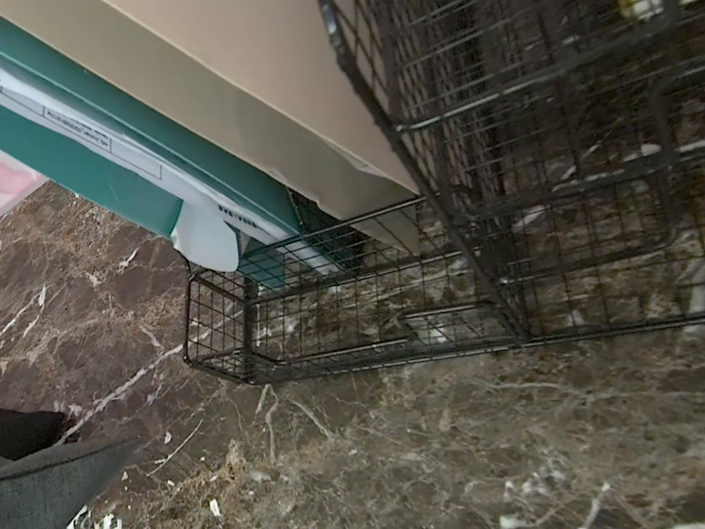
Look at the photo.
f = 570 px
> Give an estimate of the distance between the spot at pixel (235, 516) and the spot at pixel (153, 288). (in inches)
about 8.0 in
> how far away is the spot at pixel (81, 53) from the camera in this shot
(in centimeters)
about 20.9 cm
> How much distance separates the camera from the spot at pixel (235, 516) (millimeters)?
about 383 mm
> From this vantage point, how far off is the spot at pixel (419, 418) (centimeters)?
about 36.1 cm
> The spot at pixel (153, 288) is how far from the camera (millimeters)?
about 489 mm
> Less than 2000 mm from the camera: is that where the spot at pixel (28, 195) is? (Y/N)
Y
